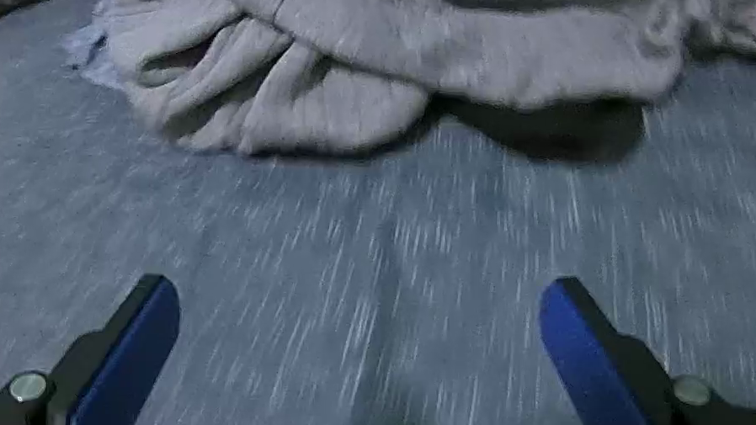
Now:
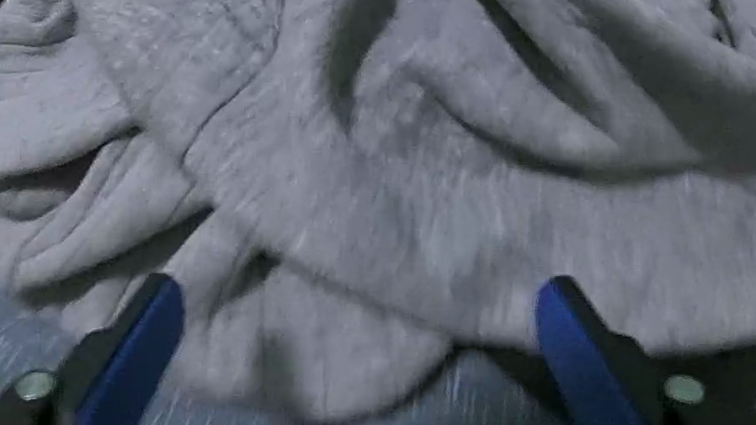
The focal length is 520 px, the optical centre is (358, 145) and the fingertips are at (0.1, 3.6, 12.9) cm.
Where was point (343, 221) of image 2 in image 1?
[361, 30]
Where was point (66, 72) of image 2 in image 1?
[180, 4]
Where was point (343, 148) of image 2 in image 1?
out of view
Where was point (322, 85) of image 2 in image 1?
out of view
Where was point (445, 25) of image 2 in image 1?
out of view
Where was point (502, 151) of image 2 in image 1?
out of view
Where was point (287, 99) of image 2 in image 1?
out of view
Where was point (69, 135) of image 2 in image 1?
[199, 26]
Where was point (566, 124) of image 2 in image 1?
out of view
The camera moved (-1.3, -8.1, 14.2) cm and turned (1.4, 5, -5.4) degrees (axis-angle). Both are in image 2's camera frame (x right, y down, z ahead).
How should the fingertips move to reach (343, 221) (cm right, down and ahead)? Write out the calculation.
In image 1: (361, 30)
Lens distortion: small
Corrected for the turn = (361, 30) rotated by (-1.4, -5, 5.4) degrees = (326, 42)
Parallax in y = 42 - 221 = -179 px
Pixels from centre = 42 - 145 = -103 px
Depth = (focal length × move down - pixels from centre × move ahead) / parallax = (520 × (-8.1) - (-103) × 14.2) / (-179) = (-4212 - (-1462.6)) / (-179) = -2749.4 / (-179) = 15.4 cm
Right of the camera = (x - centre x) × depth / focal length = (343 - 358) × 15.4 / 520 = -0.4 cm
Down from the camera = (y - centre y) × depth / focal length = (221 - 145) × 15.4 / 520 = 2.3 cm
Offset = (right, down, depth) - fingertips = (-0.4, 2.3, 15.4) - (0.1, 3.6, 12.9) = (-0.5, -1.3, 2.5) cm
If I closed now, would that point be between the fingertips? no
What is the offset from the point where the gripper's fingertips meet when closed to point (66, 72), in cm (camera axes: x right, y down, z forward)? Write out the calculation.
In image 1: (180, 4)
Lens distortion: too large to triangulate
Depth ≈ 22.2 cm
Right of the camera ≈ -14.2 cm
Down from the camera ≈ -3.5 cm
Offset = (right, down, depth) - fingertips = (-14.2, -3.5, 22.2) - (0.1, 3.6, 12.9) = (-14.3, -7.1, 9.3) cm
If I closed now, would that point be between the fingertips? no
